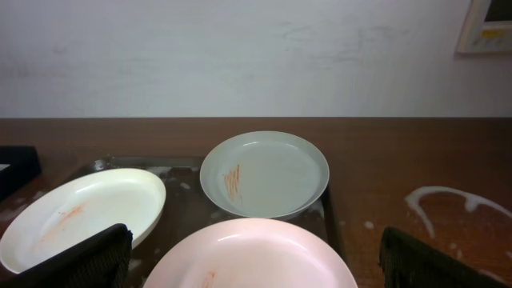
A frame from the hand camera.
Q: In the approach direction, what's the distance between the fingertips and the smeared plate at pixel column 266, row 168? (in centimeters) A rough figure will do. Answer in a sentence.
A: Depth-wise, along the approach, the smeared plate at pixel column 266, row 168 lies in front of the fingers by 29 centimeters.
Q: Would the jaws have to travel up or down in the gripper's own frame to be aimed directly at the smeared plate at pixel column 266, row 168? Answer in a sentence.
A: To aim directly at the smeared plate at pixel column 266, row 168, the end effector must shift, in its own frame, down.
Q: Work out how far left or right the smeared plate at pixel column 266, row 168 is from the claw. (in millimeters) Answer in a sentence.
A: The sideways correction needed to align the end effector with the smeared plate at pixel column 266, row 168 is 18 millimeters to the right.
